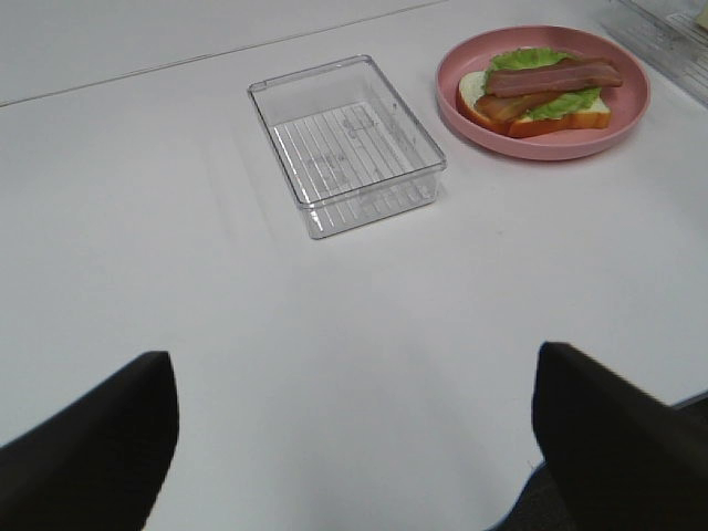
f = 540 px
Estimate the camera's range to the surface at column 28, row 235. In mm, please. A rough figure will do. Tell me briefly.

Approximately 503mm.

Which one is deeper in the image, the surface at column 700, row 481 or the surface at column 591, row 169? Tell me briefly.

The surface at column 591, row 169, by depth.

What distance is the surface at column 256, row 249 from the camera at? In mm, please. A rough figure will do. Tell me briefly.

About 474mm from the camera.

